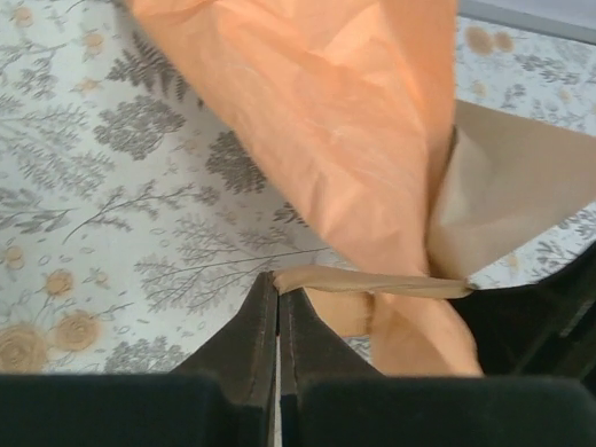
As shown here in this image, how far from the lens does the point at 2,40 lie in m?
0.39

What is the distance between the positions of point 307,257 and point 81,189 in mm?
196

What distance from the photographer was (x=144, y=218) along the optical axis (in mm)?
397

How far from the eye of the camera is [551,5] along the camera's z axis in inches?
25.18

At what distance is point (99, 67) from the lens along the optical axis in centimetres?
41.3

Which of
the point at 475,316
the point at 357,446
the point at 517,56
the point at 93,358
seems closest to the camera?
the point at 357,446

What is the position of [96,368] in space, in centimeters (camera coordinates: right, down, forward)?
(-14.8, 10.7, 35.9)

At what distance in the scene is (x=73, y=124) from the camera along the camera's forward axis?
394 mm

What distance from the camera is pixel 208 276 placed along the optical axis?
0.40 meters

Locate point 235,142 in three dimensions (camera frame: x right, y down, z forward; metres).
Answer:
(-0.056, -0.073, 0.443)

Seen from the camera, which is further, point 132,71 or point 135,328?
point 132,71

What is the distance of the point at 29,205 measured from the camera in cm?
36.7

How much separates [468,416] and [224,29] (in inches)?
11.43

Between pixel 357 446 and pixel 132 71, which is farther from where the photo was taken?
pixel 132 71

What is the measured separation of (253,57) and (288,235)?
0.19 meters

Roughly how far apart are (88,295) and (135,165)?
11.1cm

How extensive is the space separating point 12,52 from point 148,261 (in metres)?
0.20

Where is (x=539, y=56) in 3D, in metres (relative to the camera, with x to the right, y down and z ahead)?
(0.307, -0.212, 0.628)

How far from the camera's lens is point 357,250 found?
28.9cm

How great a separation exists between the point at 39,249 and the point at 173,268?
0.328 ft

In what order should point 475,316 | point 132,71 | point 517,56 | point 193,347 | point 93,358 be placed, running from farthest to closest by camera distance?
1. point 517,56
2. point 132,71
3. point 193,347
4. point 93,358
5. point 475,316

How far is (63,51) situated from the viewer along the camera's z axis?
15.95 inches

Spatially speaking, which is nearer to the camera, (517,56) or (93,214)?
(93,214)
